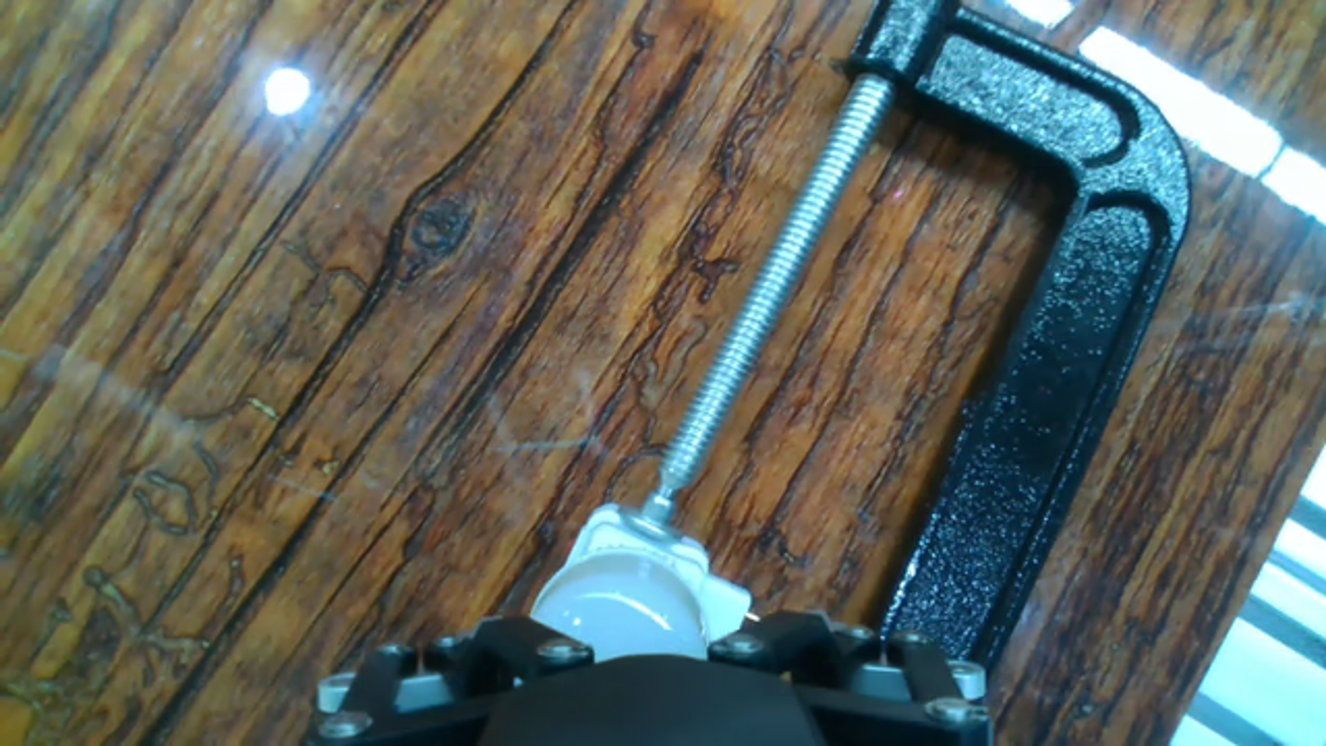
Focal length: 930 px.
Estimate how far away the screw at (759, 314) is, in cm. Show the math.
Real size ≈ 17.1 cm
Edges: (655, 520), (879, 79)
Apparent size = √((879 − 655)² + (520 − 79)²) = 495 px
Distance = focal length × real size ÷ apparent size = 930 × 17.1 ÷ 495 = 32.1 cm
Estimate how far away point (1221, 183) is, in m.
0.343
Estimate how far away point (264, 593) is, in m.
0.341
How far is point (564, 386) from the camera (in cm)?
34.4
